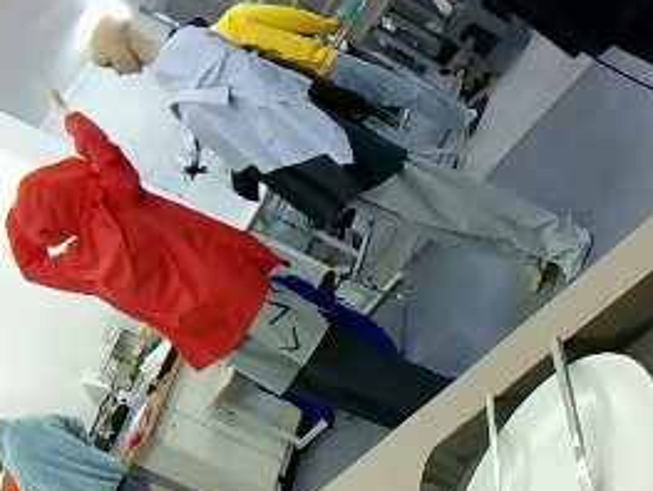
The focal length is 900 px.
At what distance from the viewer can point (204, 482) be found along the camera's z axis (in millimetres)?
4556

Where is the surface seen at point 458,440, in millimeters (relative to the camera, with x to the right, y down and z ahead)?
(115, 171, 772)

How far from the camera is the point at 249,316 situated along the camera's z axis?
2.696 meters

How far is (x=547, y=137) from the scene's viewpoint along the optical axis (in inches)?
144.18

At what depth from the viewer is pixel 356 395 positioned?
271.5 centimetres

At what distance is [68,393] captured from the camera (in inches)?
210.07

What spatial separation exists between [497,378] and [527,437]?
16.2cm

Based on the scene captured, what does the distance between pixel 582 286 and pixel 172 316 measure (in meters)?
2.093

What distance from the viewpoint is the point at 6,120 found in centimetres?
467.4

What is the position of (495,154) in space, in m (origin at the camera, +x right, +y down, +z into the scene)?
(0.789, -0.439, 4.210)

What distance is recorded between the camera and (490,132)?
4.439 m

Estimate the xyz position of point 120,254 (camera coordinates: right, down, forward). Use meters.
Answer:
(-0.622, 0.016, 2.678)

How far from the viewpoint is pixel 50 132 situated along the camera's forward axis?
4800mm

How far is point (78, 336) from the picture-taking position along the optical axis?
550.5 cm
